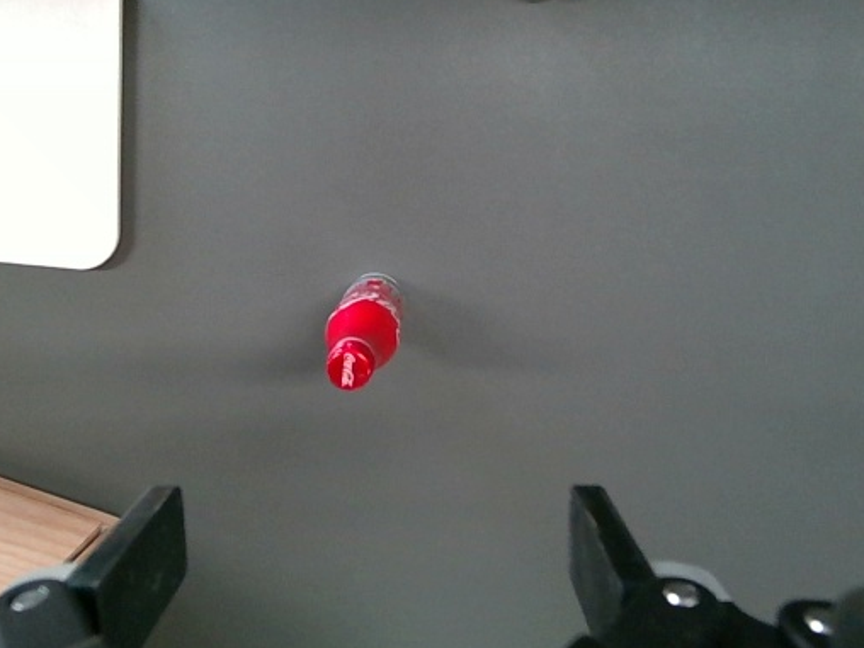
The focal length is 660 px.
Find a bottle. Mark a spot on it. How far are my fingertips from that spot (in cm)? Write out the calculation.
Where the fingertips would meet: at (369, 498), depth ≈ 15.5 cm
Bottle: at (363, 324), depth ≈ 42.1 cm
Forward = object depth - fingertip depth = 42.1 - 15.5 = 26.6 cm
Right of the fingertips ≈ -2.1 cm
Down from the fingertips ≈ -2.1 cm
Straight-line distance = √(forward² + right² + down²) = √(26.6² + (-2.1)² + (-2.1)²) = 26.8 cm
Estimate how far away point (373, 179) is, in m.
0.549
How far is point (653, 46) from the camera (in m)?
0.525
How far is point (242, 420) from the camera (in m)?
0.584
